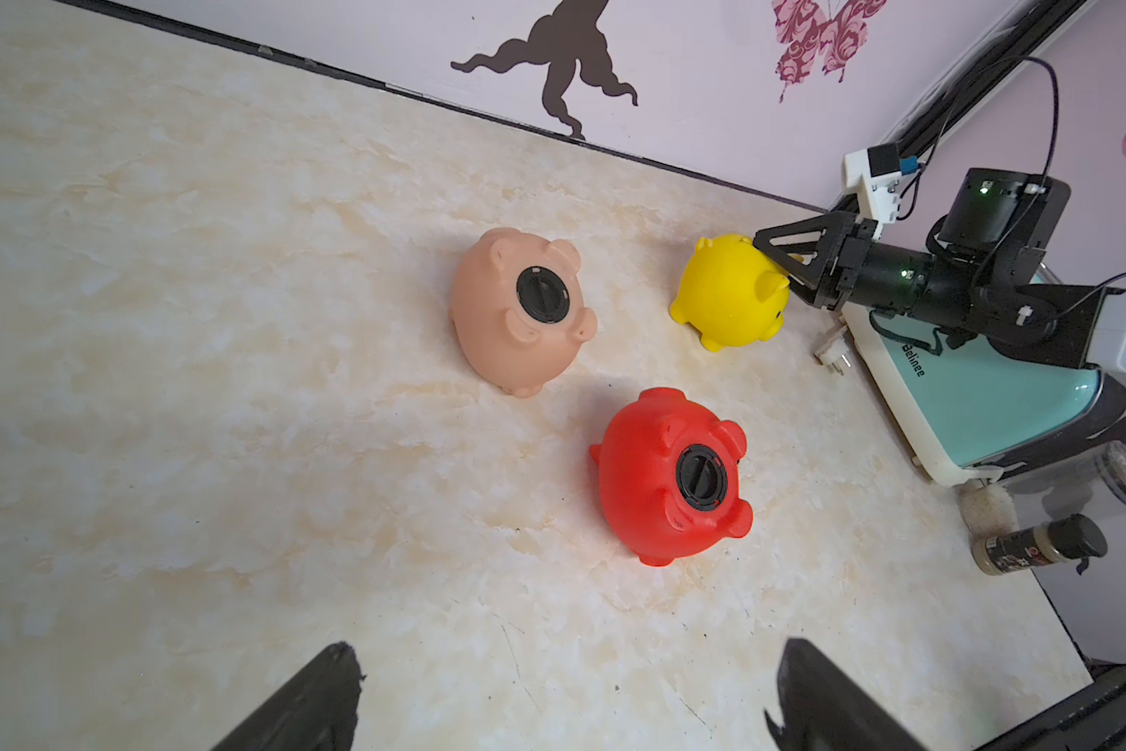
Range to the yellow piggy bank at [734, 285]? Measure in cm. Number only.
47
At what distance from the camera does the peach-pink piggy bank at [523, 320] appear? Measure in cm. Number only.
33
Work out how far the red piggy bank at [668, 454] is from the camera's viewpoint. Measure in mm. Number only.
317
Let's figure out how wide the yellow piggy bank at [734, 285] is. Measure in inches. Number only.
4
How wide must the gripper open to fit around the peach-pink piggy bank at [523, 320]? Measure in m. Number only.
0.10
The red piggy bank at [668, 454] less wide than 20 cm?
yes
